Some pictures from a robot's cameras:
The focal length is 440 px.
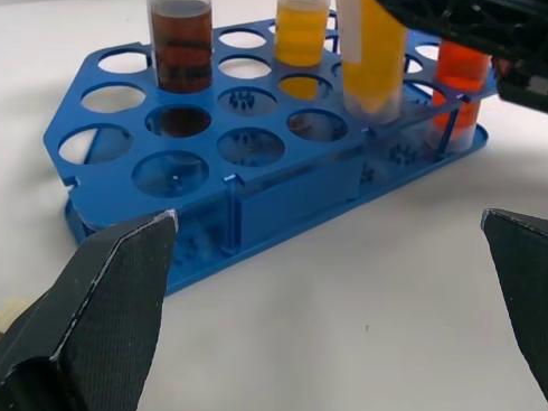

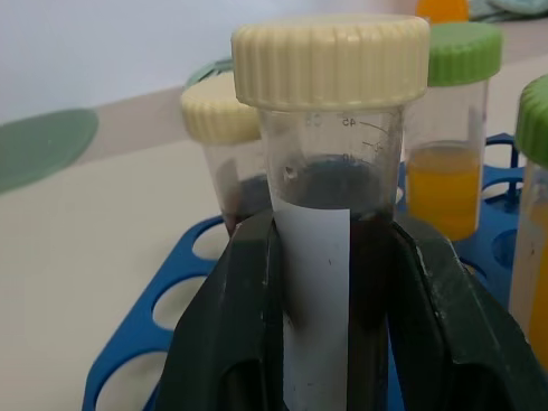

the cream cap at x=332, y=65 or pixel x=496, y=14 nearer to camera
the cream cap at x=332, y=65
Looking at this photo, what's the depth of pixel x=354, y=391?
9.0cm
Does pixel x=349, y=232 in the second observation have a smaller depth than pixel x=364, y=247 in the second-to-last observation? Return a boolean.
true
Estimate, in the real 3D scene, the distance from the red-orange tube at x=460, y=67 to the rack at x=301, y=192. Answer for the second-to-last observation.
11.8cm
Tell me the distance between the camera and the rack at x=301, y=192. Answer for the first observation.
19.0cm
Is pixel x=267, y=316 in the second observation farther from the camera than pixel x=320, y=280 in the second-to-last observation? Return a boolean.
false
